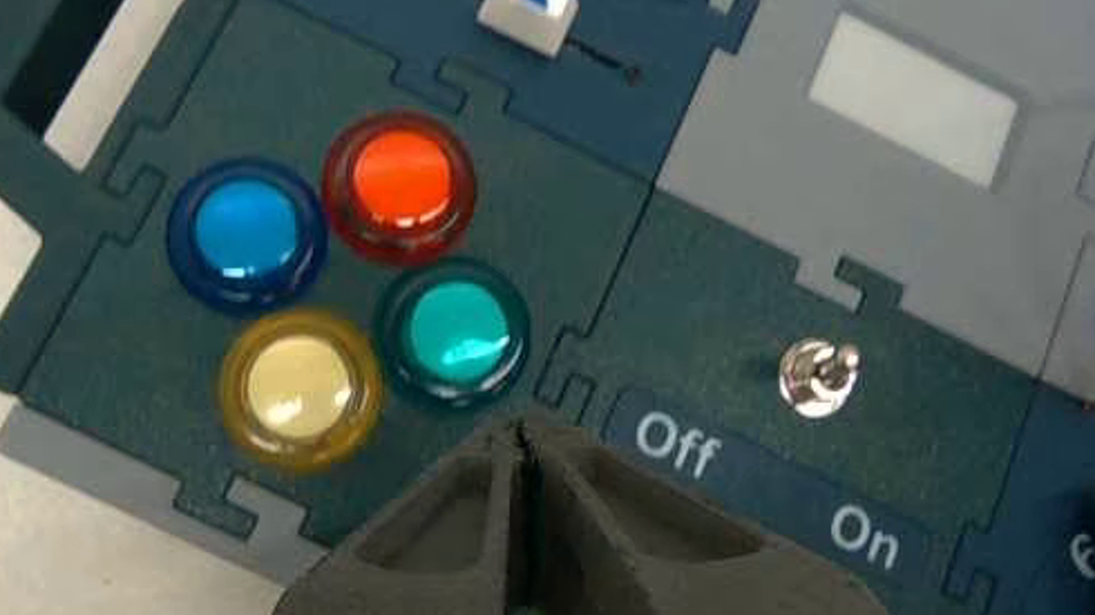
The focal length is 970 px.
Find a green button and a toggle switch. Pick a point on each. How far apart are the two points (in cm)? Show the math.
Green button: at (454, 329), depth ~ 19.3 cm
Toggle switch: at (816, 376), depth ~ 20.5 cm
Gap across the image ~ 7.7 cm
Depth gap = 20.5 - 19.3 = 1.2 cm
Total distance = sqrt(gap across the image**2 + depth gap**2) = sqrt(7.7**2 + 1.2**2) = 7.8 cm
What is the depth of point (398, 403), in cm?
19.8
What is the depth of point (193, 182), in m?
0.195
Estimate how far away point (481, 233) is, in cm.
20.6
